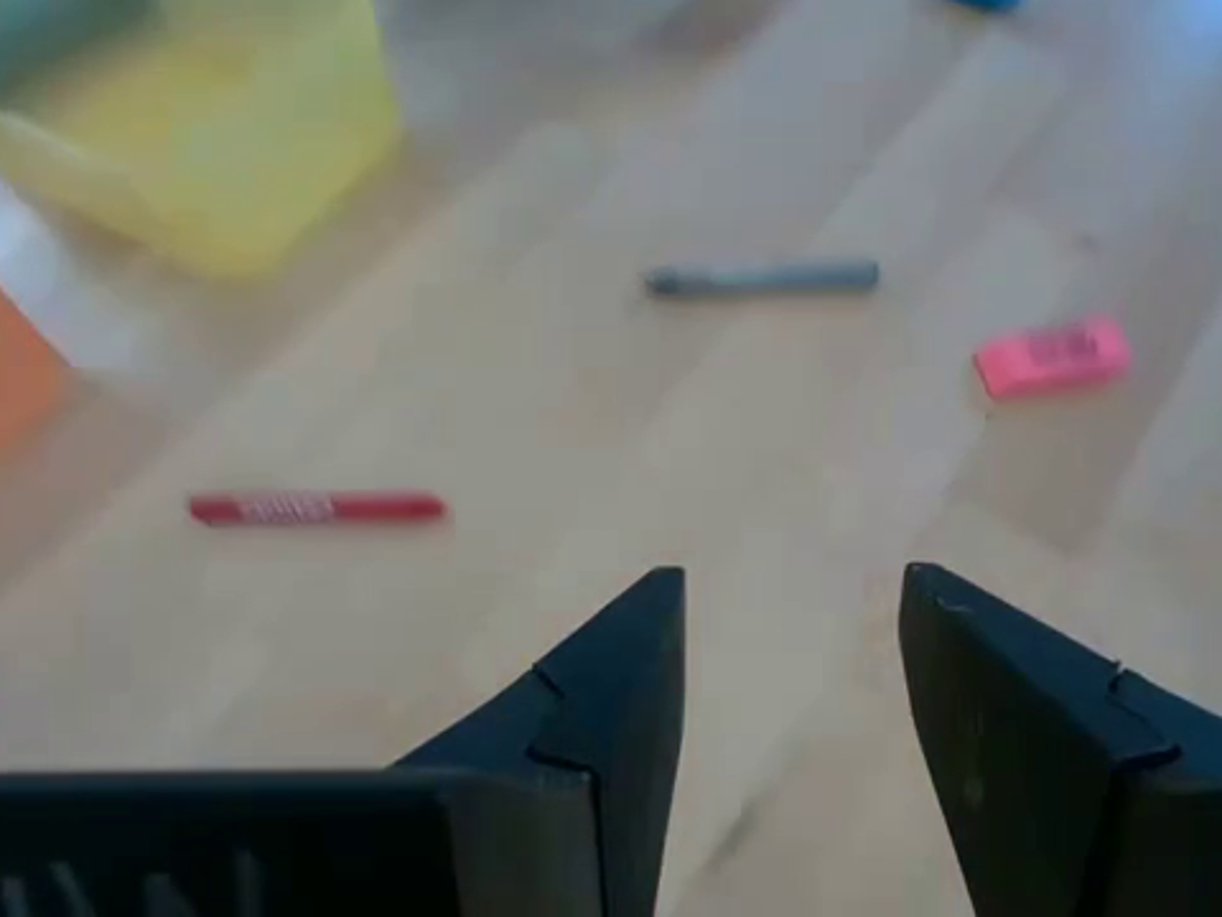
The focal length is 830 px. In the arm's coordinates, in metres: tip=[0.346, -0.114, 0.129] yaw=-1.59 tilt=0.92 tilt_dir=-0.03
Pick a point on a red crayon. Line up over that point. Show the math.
Red crayon: pixel (278, 508)
Spot straight below the gripper: (738, 813)
Gap right in the image: about -0.156 m
Gap up in the image: about 0.097 m
Image right, in the arm's axes = (cos(yaw), sin(yaw)) = (cos(-1.59), sin(-1.59)) = (-0.019, -1.000)
Image up, in the arm's axes = (-sin(yaw), cos(yaw)) = (1.000, -0.019)
Move = gap right * image right + gap up * image up = -0.156 * (-0.019, -1.000) + 0.097 * (1.000, -0.019) = (0.100, 0.154) m
Goal = tip + move = (0.346, -0.114) + (0.100, 0.154) = (0.446, 0.040) m
Length of the move = sqrt(0.100^2 + 0.154^2) = 0.184 m
Lined up before the move (within 0.02 m)? 0.184 >= 0.02, so no
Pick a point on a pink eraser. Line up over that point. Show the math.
Pink eraser: pixel (1060, 357)
Spot straight below the gripper: (738, 813)
Gap right in the image: about 0.115 m
Gap up in the image: about 0.146 m
Image right, in the arm's axes = (cos(yaw), sin(yaw)) = (cos(-1.59), sin(-1.59)) = (-0.019, -1.000)
Image up, in the arm's axes = (-sin(yaw), cos(yaw)) = (1.000, -0.019)
Move = gap right * image right + gap up * image up = 0.115 * (-0.019, -1.000) + 0.146 * (1.000, -0.019) = (0.144, -0.118) m
Goal = tip + move = (0.346, -0.114) + (0.144, -0.118) = (0.490, -0.232) m
Length of the move = sqrt(0.144^2 + (-0.118)^2) = 0.186 m
Lined up before the move (within 0.02 m)? 0.186 >= 0.02, so no
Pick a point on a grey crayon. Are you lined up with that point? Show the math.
Grey crayon: pixel (849, 276)
Spot straight below the gripper: (738, 813)
Gap right in the image: about 0.045 m
Gap up in the image: about 0.189 m
Image right, in the arm's axes = (cos(yaw), sin(yaw)) = (cos(-1.59), sin(-1.59)) = (-0.019, -1.000)
Image up, in the arm's axes = (-sin(yaw), cos(yaw)) = (1.000, -0.019)
Move = gap right * image right + gap up * image up = 0.045 * (-0.019, -1.000) + 0.189 * (1.000, -0.019) = (0.188, -0.049) m
Goal = tip + move = (0.346, -0.114) + (0.188, -0.049) = (0.534, -0.163) m
Length of the move = sqrt(0.188^2 + (-0.049)^2) = 0.194 m
Lined up (within 0.02 m)? 0.194 >= 0.02, so no
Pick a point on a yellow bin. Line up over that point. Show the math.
Yellow bin: pixel (103, 118)
Spot straight below the gripper: (738, 813)
Gap right in the image: about -0.293 m
Gap up in the image: about 0.301 m
Image right, in the arm's axes = (cos(yaw), sin(yaw)) = (cos(-1.59), sin(-1.59)) = (-0.019, -1.000)
Image up, in the arm's axes = (-sin(yaw), cos(yaw)) = (1.000, -0.019)
Move = gap right * image right + gap up * image up = -0.293 * (-0.019, -1.000) + 0.301 * (1.000, -0.019) = (0.307, 0.287) m
Goal = tip + move = (0.346, -0.114) + (0.307, 0.287) = (0.653, 0.173) m
Length of the move = sqrt(0.307^2 + 0.287^2) = 0.420 m
Lined up before the move (within 0.02 m)? 0.420 >= 0.02, so no
